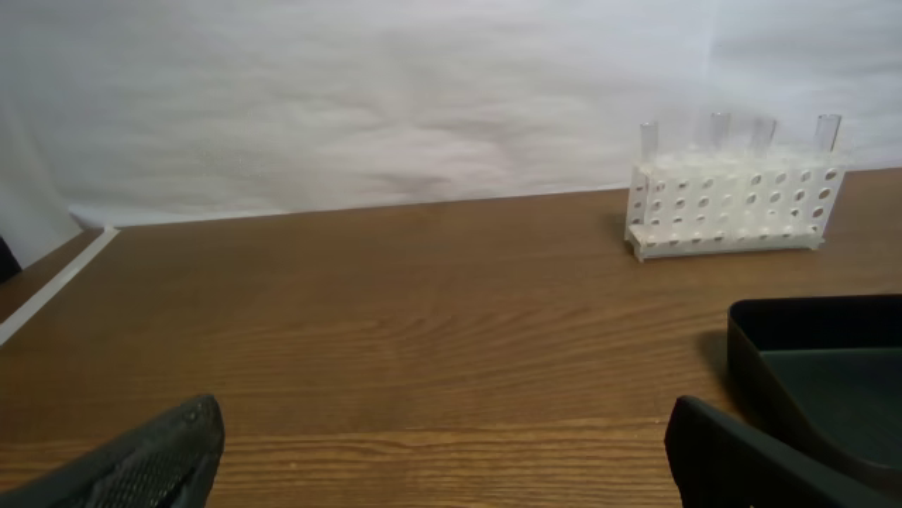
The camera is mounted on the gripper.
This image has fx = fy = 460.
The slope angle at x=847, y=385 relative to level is 2°.
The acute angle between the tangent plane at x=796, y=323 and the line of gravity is 6°.
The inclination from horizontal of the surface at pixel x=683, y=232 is 89°.
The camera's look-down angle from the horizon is 30°.
